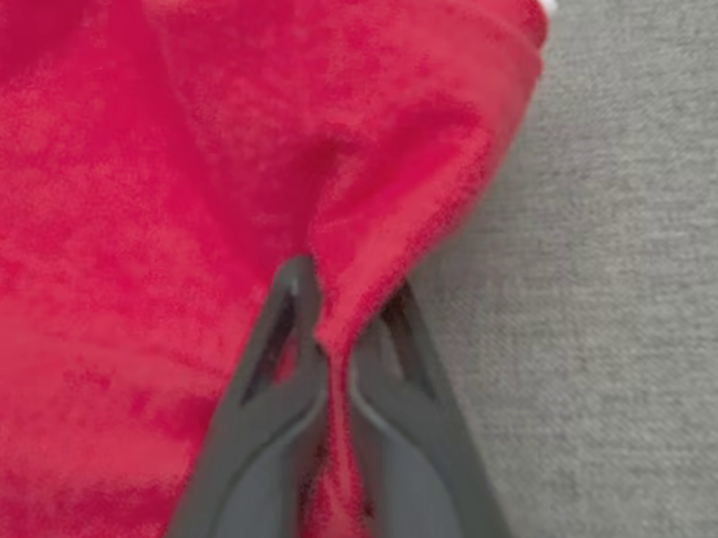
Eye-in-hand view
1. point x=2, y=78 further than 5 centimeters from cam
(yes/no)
yes
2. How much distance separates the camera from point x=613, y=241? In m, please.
Its depth is about 0.128 meters.
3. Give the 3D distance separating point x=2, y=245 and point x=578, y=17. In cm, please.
Close to 11.2 centimeters.
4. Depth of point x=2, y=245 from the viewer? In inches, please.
Around 4.6 inches.
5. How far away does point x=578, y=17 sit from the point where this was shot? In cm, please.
I'd say 15.7 centimeters.
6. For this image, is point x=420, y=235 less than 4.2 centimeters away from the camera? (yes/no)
no
